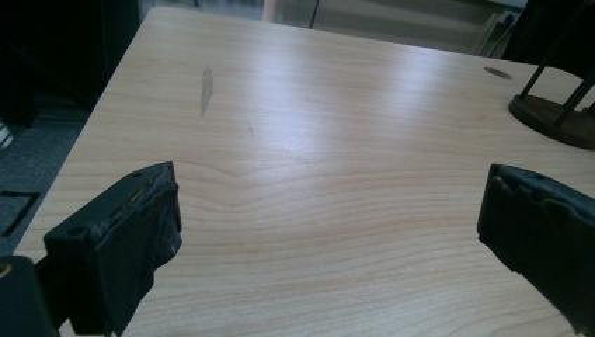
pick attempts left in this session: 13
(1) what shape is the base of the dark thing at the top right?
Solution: round and flat, like a disc
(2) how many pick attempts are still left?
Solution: there are 13 pick attempts left.
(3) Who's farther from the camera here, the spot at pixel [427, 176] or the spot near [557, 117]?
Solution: spot near [557, 117]
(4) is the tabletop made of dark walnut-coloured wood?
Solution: no, it's light wood-coloured
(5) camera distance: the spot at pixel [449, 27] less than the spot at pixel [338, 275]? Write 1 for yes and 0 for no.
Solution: 0
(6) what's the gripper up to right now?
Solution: it's held open over a mostly bare table with nothing between its fingers, so no clear task is visible.
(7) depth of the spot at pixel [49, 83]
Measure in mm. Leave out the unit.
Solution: 1112
